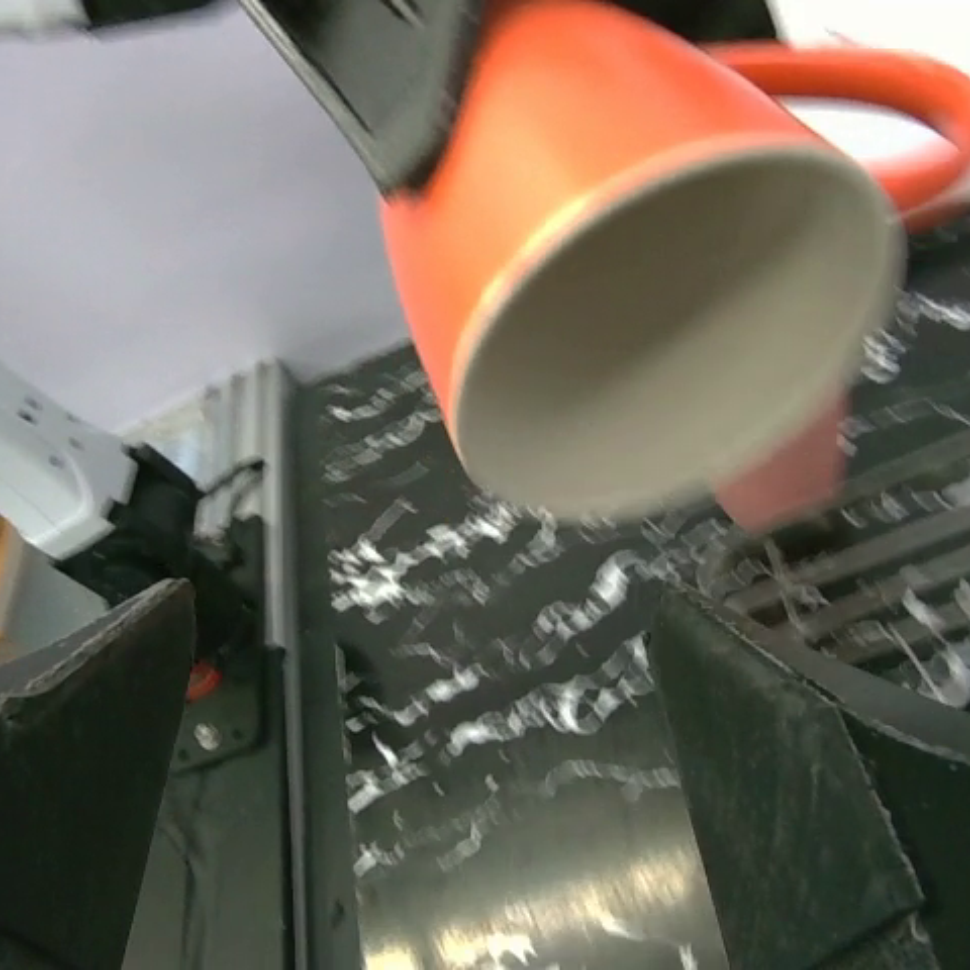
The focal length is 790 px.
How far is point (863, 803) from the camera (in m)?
0.07
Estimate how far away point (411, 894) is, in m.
0.39
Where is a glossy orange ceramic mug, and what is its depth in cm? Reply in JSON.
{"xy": [611, 374], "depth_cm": 15.6}
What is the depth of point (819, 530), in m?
0.42
